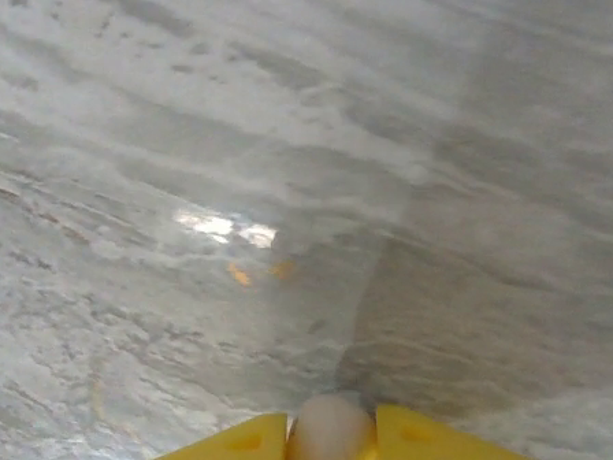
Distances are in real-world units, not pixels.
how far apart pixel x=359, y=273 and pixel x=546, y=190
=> 1.2 inches
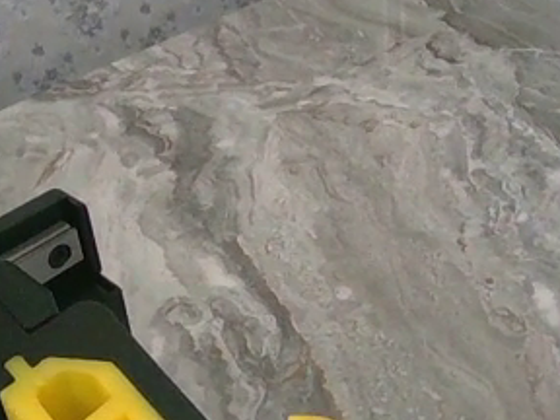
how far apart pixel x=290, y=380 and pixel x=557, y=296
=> 6.3 inches
